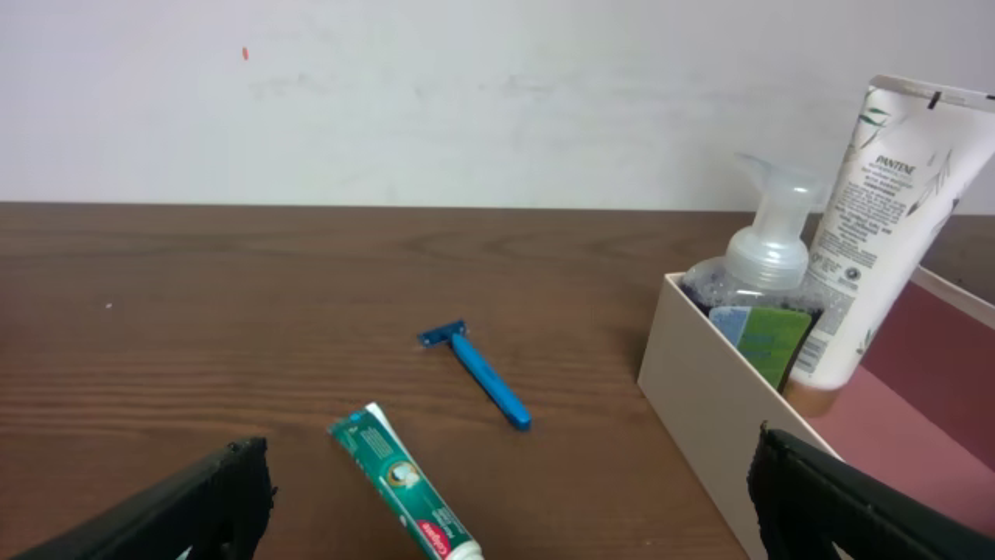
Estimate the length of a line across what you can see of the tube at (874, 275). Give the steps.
True span: about 20.1 cm
Edge pixels: (828, 408), (942, 86)
Span in pixels = sqrt((942 - 828)^2 + (408 - 86)^2) = 342 px
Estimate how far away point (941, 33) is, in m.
0.555
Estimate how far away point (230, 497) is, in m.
0.081
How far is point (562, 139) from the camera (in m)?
0.585
